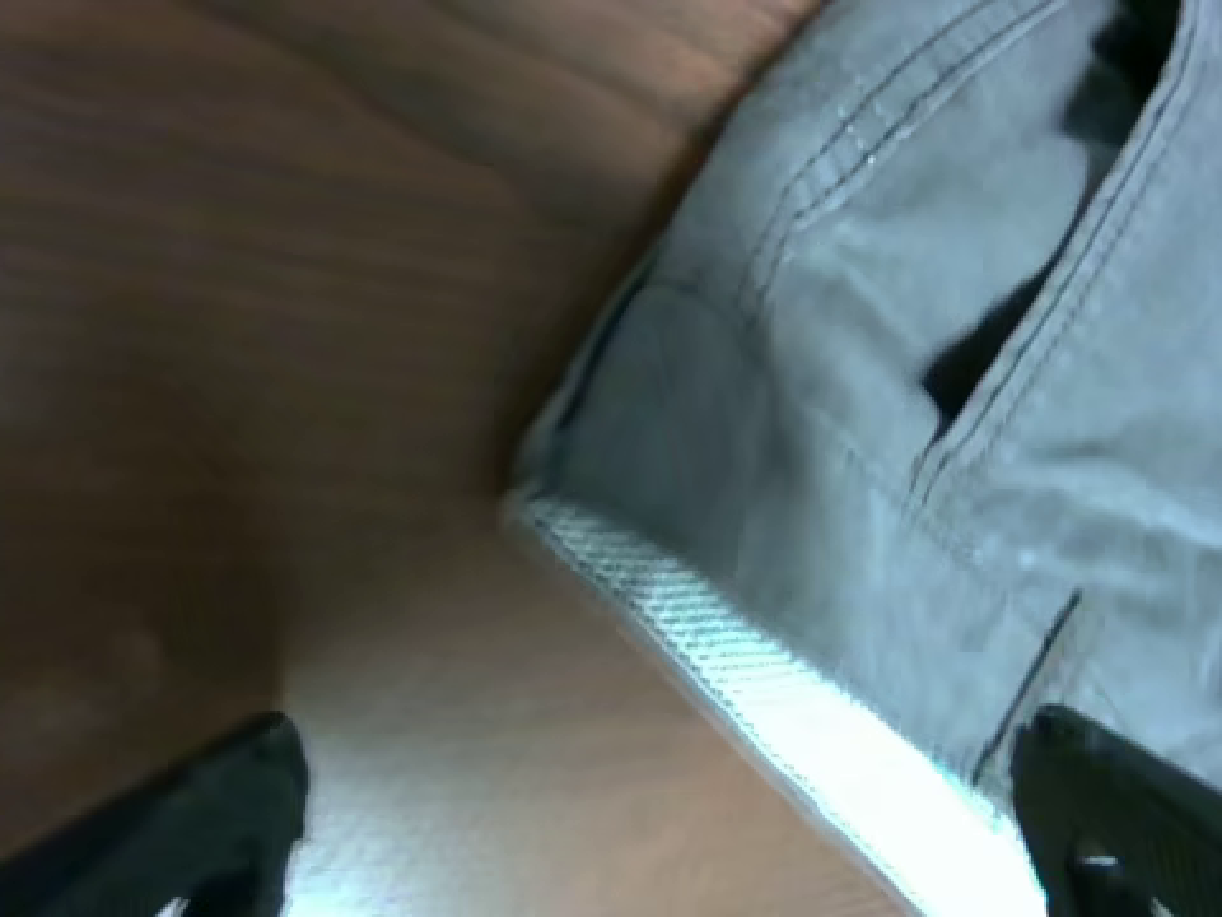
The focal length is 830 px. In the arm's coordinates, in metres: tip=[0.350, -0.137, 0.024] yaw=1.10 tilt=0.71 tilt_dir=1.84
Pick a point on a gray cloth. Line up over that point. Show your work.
Gray cloth: at (1017, 393)
Spot straight below the gripper: (535, 685)
Gap right in the image ~ 0.085 m
Gap up in the image ~ 0.047 m
Image right, in the arm's axes = (cos(yaw), sin(yaw)) = (cos(1.10), sin(1.10)) = (0.454, 0.891)
Image up, in the arm's axes = (-sin(yaw), cos(yaw)) = (-0.891, 0.454)
Move = gap right * image right + gap up * image up = 0.085 * (0.454, 0.891) + 0.047 * (-0.891, 0.454) = (-0.003, 0.097) m
Goal = tip + move = (0.350, -0.137) + (-0.003, 0.097) = (0.347, -0.040) m
Distance to move = sqrt((-0.003)**2 + 0.097**2) = 0.097 m
Lined up before the move (within 0.02 m)? 0.097 >= 0.02, so no
